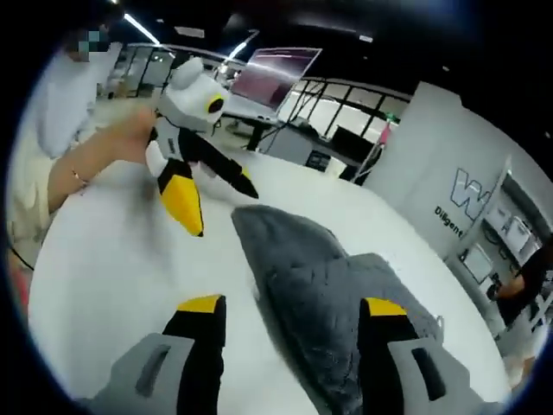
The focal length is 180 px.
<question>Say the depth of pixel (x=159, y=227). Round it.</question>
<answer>approx. 0.18 metres</answer>
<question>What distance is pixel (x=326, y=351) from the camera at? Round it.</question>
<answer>approx. 0.13 metres</answer>
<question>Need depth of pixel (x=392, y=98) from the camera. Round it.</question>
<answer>approx. 2.67 metres</answer>
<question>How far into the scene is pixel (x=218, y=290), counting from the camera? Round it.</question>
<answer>approx. 0.16 metres</answer>
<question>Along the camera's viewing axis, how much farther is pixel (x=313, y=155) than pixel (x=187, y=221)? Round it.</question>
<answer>approx. 2.00 metres</answer>
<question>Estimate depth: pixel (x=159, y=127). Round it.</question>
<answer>approx. 0.13 metres</answer>
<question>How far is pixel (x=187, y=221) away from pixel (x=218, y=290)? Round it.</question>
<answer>approx. 0.08 metres</answer>
